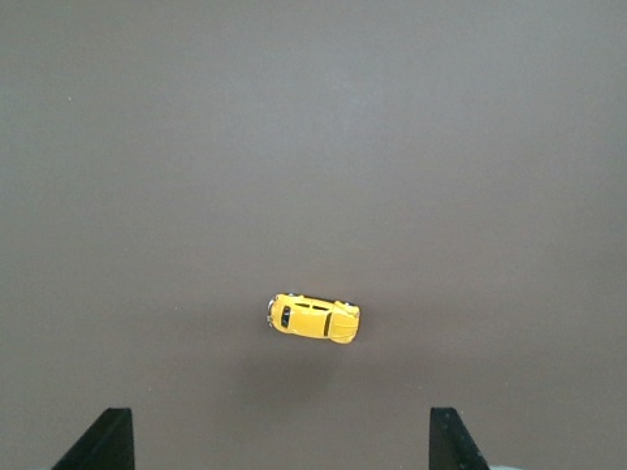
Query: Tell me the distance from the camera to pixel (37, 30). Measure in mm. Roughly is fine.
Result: 600 mm
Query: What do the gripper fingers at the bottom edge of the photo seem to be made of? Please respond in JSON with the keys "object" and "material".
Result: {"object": "gripper fingers", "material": "probably black plastic or rubber"}
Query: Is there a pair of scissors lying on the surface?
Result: No, there are no scissors on the surface.
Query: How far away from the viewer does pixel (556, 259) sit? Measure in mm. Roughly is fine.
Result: 608 mm
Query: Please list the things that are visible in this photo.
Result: Yellow toy car, grey-brown surface, two black gripper fingers
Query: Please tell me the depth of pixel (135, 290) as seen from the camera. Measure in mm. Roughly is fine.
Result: 629 mm
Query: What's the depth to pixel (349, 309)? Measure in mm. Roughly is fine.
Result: 605 mm
